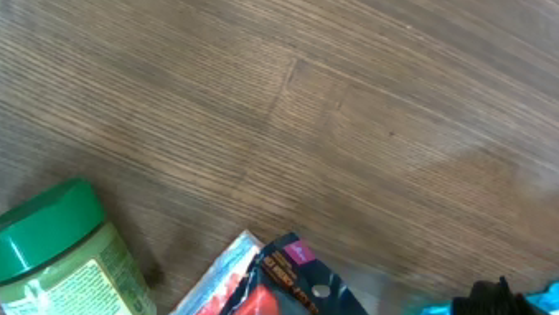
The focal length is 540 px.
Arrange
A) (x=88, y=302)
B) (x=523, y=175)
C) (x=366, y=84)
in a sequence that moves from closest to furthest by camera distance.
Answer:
(x=88, y=302) < (x=366, y=84) < (x=523, y=175)

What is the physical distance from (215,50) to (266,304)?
0.479 feet

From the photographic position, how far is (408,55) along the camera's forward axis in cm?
34.9

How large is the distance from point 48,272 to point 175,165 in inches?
3.99

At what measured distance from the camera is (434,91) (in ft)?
1.174

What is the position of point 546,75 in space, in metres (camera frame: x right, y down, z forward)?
(0.175, -0.056, 0.382)

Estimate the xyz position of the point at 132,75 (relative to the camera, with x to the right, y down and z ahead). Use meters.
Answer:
(-0.084, -0.047, 0.298)

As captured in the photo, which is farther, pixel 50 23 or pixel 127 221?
pixel 127 221

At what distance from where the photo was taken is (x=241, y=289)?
29.5 cm

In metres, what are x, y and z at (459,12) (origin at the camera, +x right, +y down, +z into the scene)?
(0.113, -0.093, 0.356)

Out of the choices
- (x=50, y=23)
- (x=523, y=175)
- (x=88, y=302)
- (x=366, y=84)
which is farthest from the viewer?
(x=523, y=175)

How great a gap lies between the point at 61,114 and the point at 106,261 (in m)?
0.092

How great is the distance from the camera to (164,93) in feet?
0.999

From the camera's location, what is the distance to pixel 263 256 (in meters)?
0.296

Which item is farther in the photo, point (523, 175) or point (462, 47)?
point (523, 175)

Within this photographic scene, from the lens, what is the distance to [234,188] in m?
0.325

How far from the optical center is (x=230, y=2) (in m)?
0.310

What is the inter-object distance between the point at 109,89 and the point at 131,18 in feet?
0.139

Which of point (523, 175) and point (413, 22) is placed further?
point (523, 175)

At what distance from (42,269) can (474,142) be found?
10.92 inches

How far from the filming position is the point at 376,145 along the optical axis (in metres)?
0.350

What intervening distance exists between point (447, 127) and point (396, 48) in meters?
0.062

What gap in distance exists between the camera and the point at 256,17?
31.6 cm
